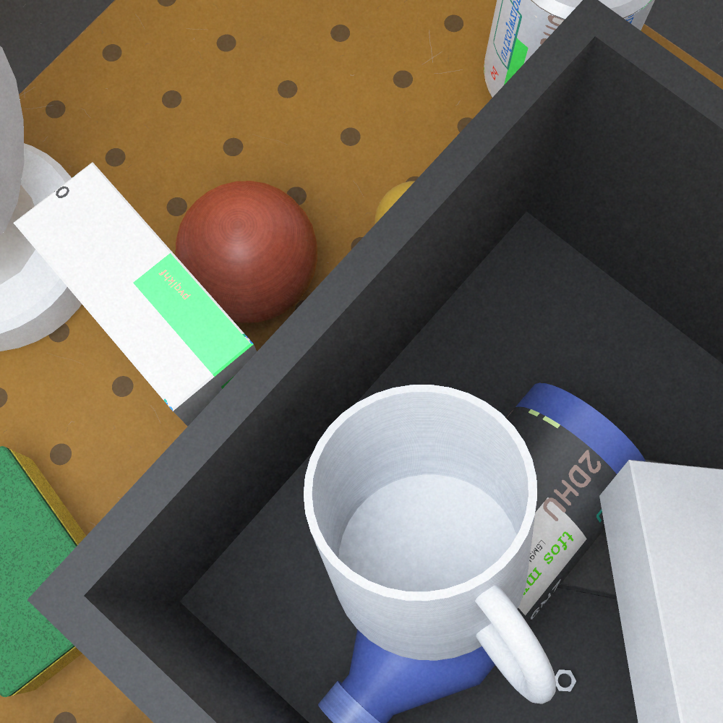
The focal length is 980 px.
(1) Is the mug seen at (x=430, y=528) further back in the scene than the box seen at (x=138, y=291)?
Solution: Yes
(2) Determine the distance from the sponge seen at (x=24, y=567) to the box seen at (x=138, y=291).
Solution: 0.173 m
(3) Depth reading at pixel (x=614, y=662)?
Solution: 0.473 m
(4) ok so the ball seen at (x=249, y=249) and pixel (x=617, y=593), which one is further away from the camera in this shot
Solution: The ball seen at (x=249, y=249)
